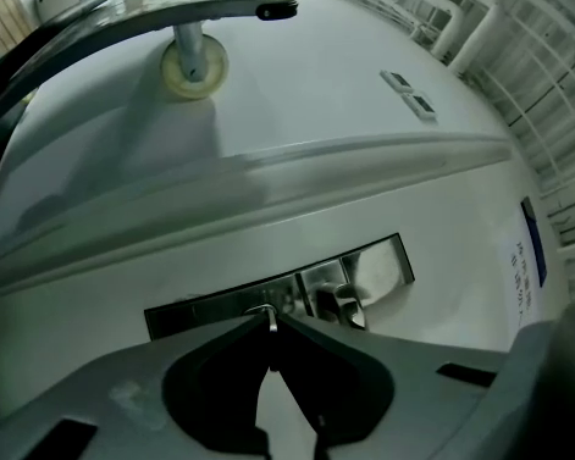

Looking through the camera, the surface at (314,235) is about 215 mm away.
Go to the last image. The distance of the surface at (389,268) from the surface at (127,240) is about 331 mm.
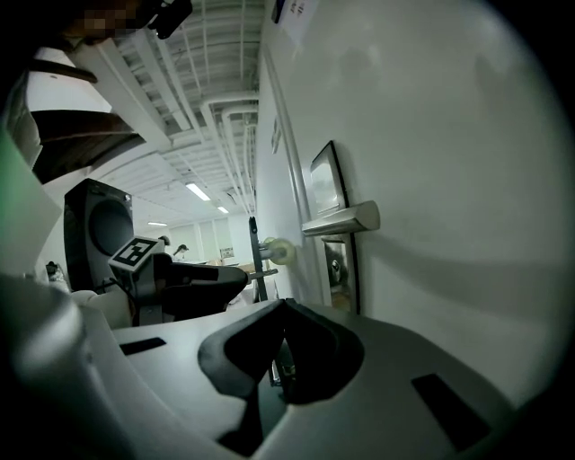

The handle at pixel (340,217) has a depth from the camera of 101 mm.
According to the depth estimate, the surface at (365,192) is 145 mm from the camera.
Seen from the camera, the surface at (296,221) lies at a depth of 527 mm.
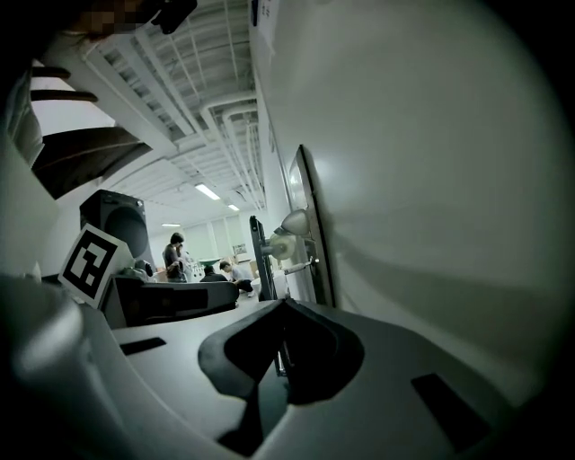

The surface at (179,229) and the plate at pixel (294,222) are 4483 mm apart.
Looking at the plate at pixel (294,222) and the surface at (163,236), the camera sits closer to the plate at pixel (294,222).
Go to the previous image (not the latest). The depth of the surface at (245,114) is 1116 mm.
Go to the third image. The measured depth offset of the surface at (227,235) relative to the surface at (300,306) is 3786 mm.
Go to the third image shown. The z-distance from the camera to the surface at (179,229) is 3353 mm.
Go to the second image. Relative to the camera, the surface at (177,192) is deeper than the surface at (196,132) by 1550 mm.
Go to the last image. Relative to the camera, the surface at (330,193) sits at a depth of 153 mm.
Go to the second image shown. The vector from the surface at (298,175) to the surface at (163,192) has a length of 3621 mm.
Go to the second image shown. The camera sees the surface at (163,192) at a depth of 2450 mm.
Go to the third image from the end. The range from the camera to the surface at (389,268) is 211 mm.
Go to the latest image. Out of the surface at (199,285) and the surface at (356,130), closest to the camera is the surface at (356,130).
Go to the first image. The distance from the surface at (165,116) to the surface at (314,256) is 363 mm.
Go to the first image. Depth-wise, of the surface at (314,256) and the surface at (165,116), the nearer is the surface at (314,256).
